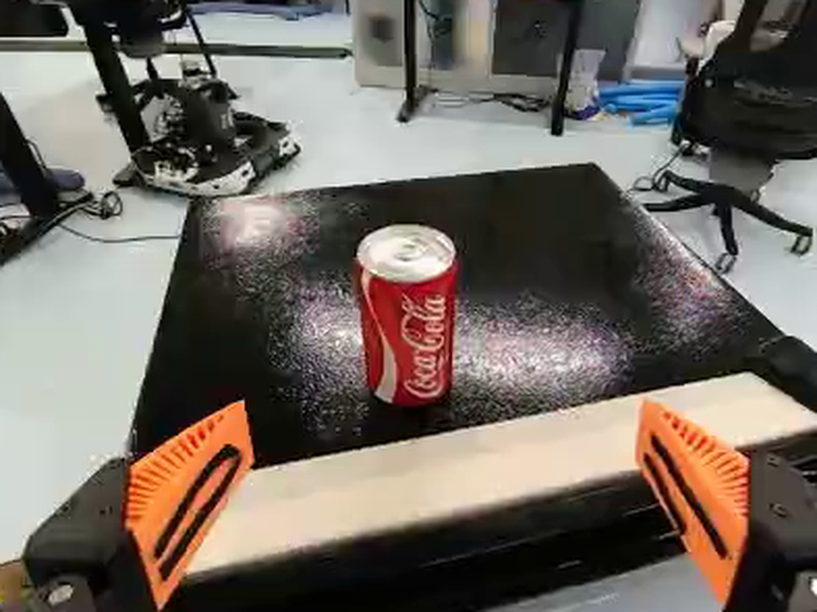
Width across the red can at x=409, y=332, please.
I'd estimate 5.3 centimetres.
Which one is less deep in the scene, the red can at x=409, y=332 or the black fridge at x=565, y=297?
It's the red can.
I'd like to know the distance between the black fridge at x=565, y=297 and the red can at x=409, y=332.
approx 18.1 centimetres
